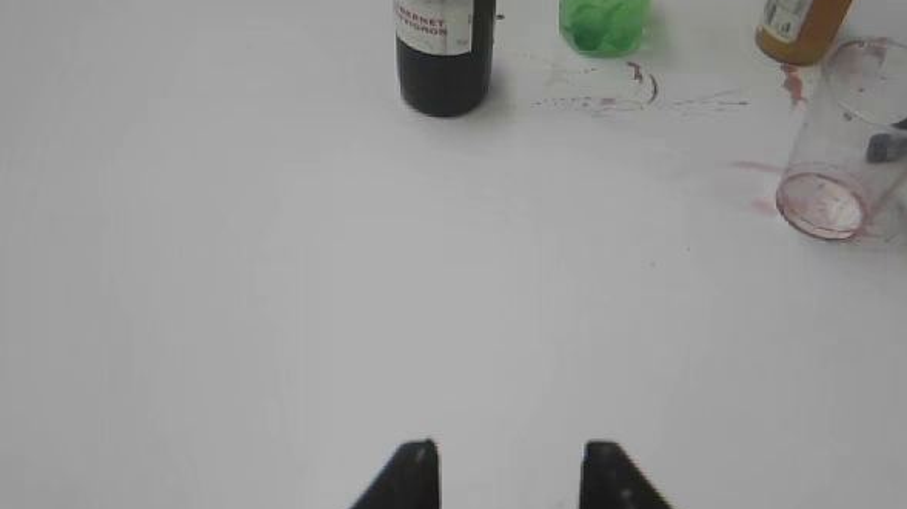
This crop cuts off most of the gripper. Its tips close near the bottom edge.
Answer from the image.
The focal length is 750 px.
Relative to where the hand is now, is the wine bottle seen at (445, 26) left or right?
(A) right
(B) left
B

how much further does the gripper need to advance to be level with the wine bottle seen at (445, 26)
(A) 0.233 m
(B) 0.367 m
B

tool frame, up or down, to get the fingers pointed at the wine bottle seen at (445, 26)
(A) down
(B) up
B

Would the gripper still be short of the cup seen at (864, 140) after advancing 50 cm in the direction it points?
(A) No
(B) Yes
A

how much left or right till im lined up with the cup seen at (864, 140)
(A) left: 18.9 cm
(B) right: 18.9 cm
B

